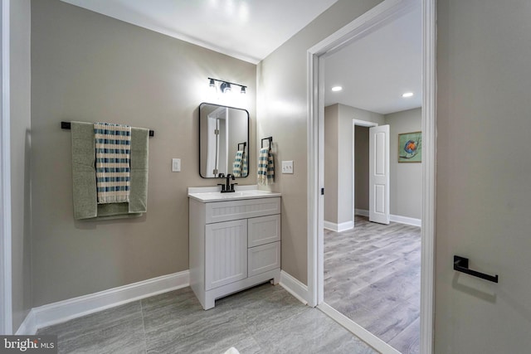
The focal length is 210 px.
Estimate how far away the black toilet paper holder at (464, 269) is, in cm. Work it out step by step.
Edge pixels: (453, 261), (498, 276)
True span: about 22.0 cm
Span in pixels = sqrt((498 - 453)^2 + (276 - 261)^2) = 47 px
Distance from the camera = focal length * true span / span in pixels = 210 * 22.0 / 47 = 98.3 cm
